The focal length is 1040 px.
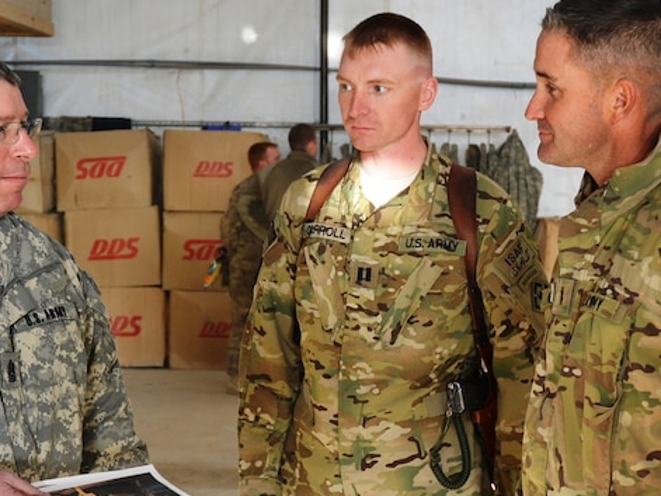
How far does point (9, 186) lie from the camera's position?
75.3 inches

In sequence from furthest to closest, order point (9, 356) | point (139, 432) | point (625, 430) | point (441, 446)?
point (139, 432) > point (441, 446) > point (9, 356) > point (625, 430)

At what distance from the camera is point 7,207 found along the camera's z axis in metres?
1.92

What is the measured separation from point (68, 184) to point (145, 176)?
2.13 ft

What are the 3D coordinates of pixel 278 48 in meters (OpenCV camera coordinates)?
(-0.44, -1.70, 8.90)

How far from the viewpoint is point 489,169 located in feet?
27.8

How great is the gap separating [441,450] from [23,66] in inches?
289

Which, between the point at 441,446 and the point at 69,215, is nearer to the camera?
the point at 441,446

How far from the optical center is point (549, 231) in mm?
8474

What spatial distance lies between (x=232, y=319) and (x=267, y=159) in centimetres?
136

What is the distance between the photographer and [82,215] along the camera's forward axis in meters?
8.56

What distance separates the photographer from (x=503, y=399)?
2208 mm

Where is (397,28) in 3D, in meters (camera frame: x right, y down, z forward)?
(0.15, -0.48, 2.31)

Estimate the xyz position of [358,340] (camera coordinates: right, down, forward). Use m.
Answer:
(0.06, 0.20, 2.23)

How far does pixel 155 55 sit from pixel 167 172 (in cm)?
108

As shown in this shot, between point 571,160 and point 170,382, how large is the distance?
21.8ft

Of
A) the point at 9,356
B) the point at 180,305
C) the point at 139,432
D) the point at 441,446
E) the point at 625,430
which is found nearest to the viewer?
the point at 625,430

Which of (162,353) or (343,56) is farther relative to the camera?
(162,353)

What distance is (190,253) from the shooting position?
856 cm

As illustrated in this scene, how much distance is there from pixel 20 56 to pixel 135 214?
1.67 metres

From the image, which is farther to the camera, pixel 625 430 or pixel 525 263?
pixel 525 263

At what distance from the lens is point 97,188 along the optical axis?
8.52 m

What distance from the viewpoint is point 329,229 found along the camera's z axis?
231cm
